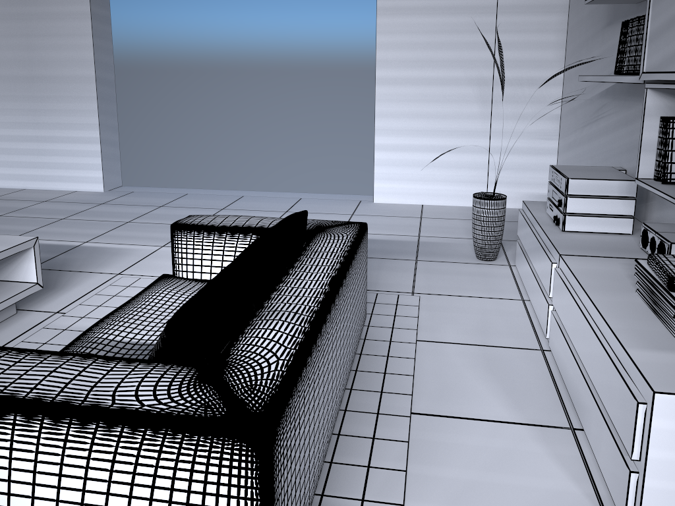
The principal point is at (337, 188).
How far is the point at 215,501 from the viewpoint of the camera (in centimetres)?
116

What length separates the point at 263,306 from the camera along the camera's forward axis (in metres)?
1.70

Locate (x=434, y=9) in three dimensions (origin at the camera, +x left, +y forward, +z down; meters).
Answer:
(-0.87, 5.21, -1.60)

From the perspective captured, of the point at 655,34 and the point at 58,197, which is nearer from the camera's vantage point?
the point at 655,34

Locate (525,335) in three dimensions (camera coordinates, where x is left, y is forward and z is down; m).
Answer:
(-0.90, 2.78, 0.70)

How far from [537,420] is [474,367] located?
40 cm

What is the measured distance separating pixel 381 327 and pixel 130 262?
186cm

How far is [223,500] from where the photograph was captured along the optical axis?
116 centimetres

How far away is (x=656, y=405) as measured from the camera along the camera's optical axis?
1.44 meters

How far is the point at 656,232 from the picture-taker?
8.01ft

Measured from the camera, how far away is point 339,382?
6.43 ft

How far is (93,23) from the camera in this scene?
580 cm

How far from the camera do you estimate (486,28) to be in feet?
17.0

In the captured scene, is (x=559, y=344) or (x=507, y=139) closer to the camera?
(x=559, y=344)

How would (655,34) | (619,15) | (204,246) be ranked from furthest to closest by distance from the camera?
(619,15), (204,246), (655,34)

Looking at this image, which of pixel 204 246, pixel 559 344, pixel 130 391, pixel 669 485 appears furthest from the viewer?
pixel 204 246

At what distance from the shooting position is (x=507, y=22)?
513 centimetres

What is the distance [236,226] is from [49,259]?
1.98m

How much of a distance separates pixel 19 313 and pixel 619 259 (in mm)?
2904

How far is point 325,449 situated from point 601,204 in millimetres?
1848

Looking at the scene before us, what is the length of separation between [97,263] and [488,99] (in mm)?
3543

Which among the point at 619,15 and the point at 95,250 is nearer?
the point at 619,15

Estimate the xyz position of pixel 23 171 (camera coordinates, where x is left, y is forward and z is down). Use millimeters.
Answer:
(3357, 6210, -180)
